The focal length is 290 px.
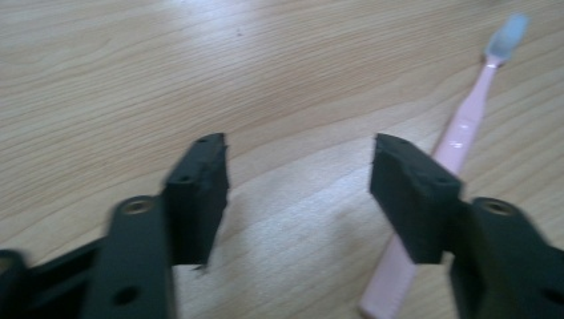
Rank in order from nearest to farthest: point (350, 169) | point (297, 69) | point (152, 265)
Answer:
1. point (152, 265)
2. point (350, 169)
3. point (297, 69)

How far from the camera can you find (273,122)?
5.76 inches

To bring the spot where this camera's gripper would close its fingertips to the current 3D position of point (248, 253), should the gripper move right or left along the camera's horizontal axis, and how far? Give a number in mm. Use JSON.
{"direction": "left", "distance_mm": 24}

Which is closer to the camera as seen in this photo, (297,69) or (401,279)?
(401,279)

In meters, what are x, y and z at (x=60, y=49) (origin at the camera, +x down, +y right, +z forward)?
(-0.065, -0.130, 0.168)

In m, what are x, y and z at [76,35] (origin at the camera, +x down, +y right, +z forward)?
(-0.076, -0.125, 0.174)

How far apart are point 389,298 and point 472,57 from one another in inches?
5.81

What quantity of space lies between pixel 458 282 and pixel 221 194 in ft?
0.227

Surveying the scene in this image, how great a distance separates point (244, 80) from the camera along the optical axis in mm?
159

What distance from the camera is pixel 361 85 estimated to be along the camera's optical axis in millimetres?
158

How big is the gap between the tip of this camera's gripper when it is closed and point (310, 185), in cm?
2.2

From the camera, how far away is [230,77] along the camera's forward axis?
16.0 cm

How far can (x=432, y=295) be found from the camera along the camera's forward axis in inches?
4.35

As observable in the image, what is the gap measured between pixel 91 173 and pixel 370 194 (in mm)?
126

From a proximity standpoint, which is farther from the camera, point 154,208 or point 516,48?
point 516,48

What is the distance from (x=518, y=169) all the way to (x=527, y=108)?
4.1 centimetres

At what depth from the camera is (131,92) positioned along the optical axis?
15.4cm

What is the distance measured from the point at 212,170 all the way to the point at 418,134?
108 mm

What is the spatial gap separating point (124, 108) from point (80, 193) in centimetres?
4.8

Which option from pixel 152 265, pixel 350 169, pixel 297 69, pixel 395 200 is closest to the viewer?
pixel 152 265

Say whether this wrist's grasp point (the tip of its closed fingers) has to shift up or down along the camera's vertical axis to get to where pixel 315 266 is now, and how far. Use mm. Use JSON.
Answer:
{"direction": "down", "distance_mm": 41}

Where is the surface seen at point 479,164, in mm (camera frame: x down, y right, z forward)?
(2, 94, 137)

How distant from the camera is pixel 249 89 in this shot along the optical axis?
156 millimetres

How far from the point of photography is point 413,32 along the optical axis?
0.178 metres

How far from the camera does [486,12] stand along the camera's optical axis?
18.8 cm

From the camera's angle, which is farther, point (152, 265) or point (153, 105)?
point (153, 105)

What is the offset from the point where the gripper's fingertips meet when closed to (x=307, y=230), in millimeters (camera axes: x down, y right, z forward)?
(28, 1, 10)
